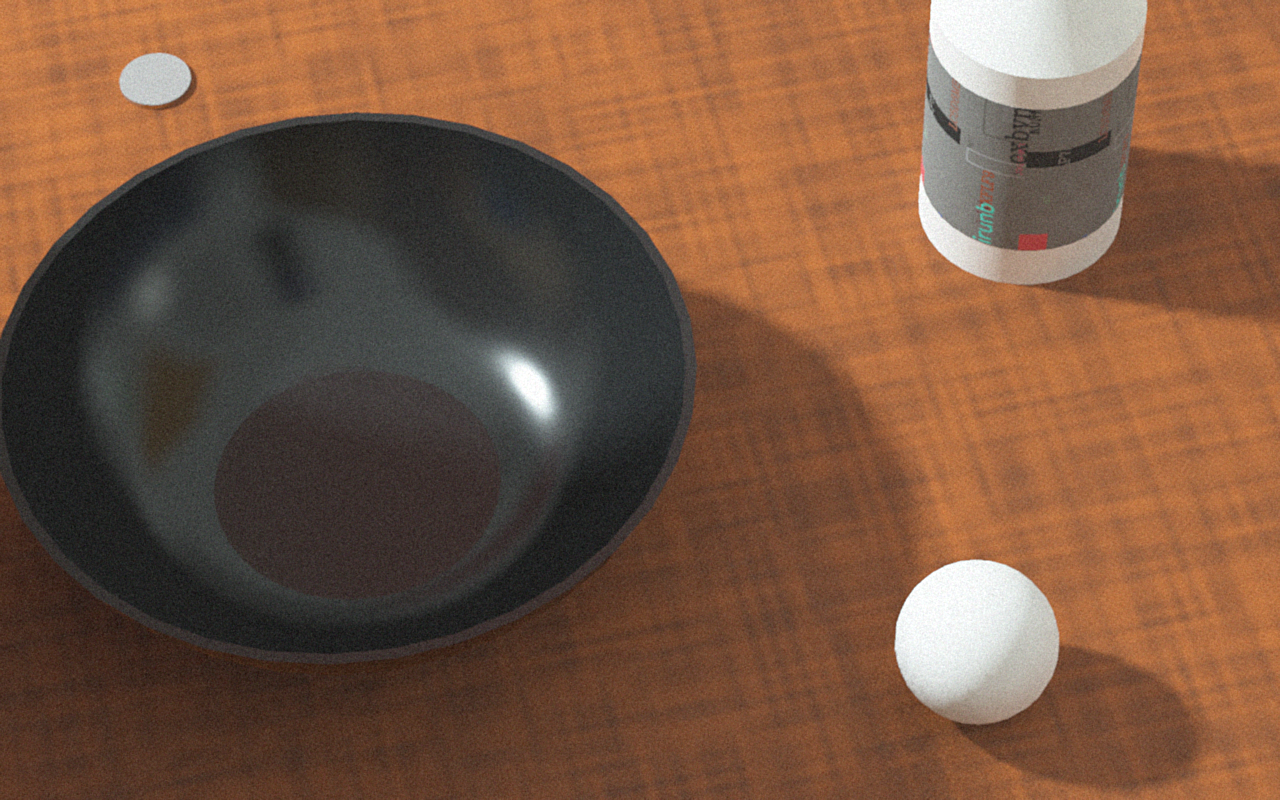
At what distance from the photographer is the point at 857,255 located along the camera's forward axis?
1101 millimetres

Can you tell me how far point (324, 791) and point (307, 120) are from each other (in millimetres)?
197

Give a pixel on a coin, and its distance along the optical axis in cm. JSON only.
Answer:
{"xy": [155, 81], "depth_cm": 114.6}

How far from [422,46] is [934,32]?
0.185 meters

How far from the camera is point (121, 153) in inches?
44.50

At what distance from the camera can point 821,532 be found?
1.039 meters

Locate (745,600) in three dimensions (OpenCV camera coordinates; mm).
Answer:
(29, 54, 1025)

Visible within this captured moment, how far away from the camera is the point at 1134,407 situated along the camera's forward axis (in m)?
1.064

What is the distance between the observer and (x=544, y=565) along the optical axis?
1.014m

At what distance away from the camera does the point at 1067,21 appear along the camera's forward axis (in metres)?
1.021

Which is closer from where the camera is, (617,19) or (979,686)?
(979,686)

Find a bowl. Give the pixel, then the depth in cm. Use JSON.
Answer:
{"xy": [344, 391], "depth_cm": 106.7}

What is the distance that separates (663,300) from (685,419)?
0.146ft

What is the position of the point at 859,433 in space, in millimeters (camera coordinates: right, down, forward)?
(62, 9, 1060)

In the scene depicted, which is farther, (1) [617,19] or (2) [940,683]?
(1) [617,19]

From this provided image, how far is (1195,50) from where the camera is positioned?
115.0 cm

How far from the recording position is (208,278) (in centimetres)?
106.9

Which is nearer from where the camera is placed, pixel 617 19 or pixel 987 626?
pixel 987 626

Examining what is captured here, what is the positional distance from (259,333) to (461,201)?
0.226 ft
